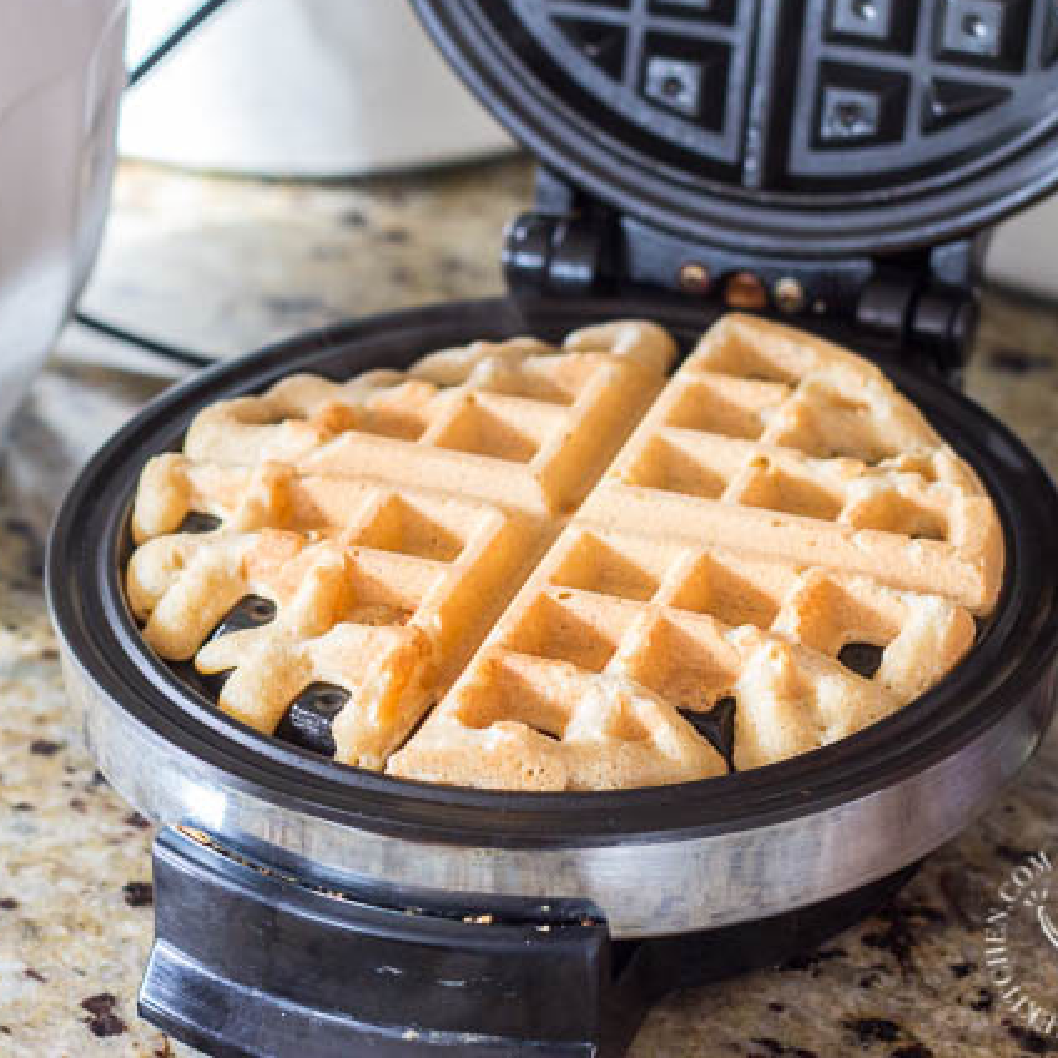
<question>Need to know how long the golden brown waffle located at column 570, row 555 is before moving on. I need it in inches.</question>
<answer>6.5</answer>
